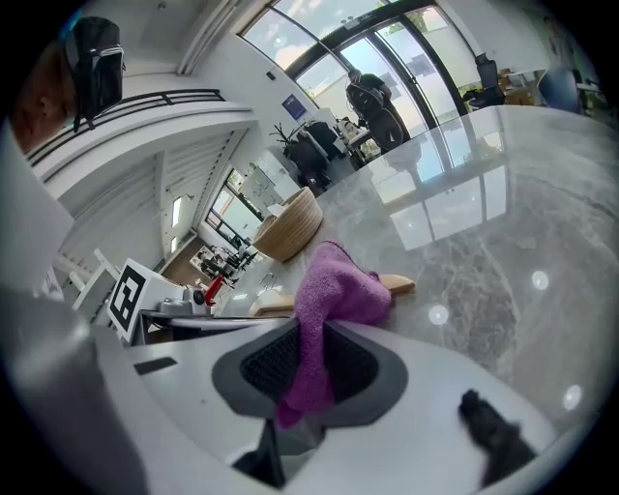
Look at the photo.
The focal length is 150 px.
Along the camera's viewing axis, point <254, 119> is 234.0 centimetres out.
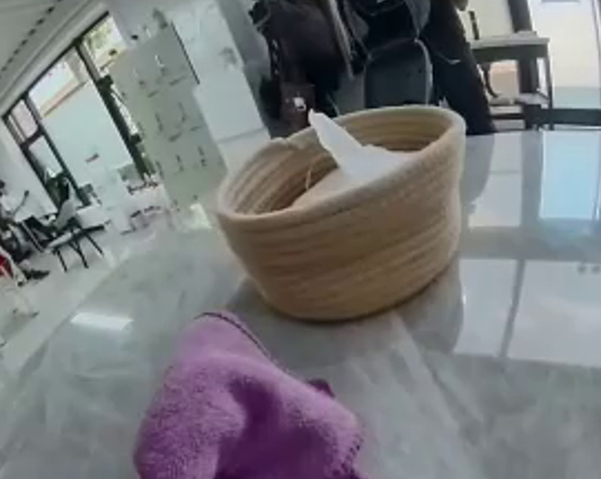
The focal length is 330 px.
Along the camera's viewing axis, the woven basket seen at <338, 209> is 18.7 centimetres out.
